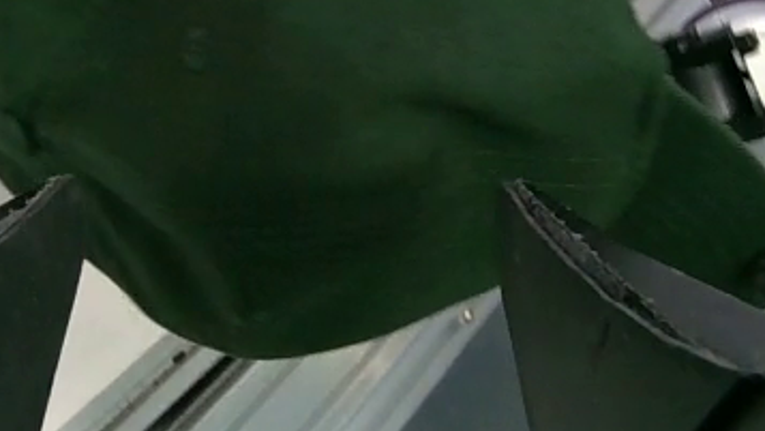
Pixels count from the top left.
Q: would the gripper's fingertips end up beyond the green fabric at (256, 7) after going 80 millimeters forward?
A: yes
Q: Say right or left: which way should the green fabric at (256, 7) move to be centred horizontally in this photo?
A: right
